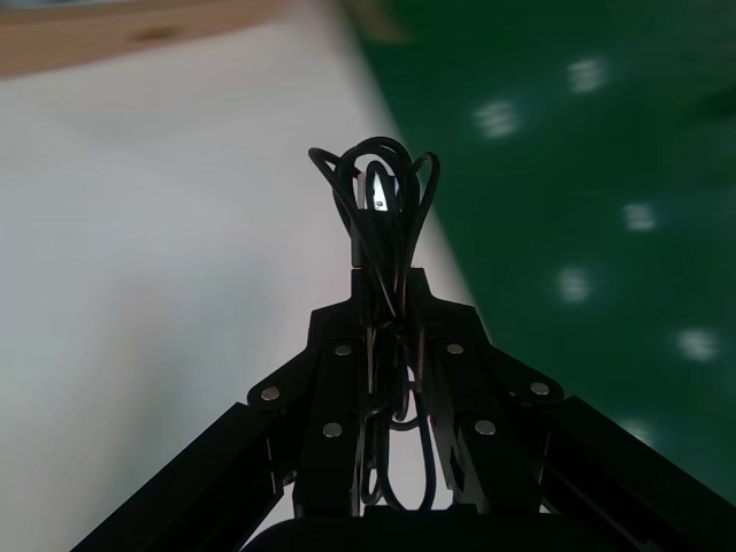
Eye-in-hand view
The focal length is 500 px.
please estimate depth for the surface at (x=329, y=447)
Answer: 8.3cm
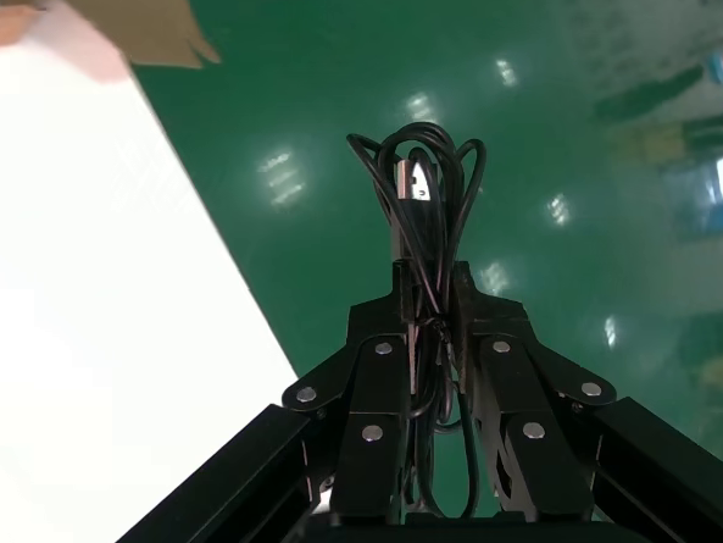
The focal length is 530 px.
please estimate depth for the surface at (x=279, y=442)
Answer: 8.8cm
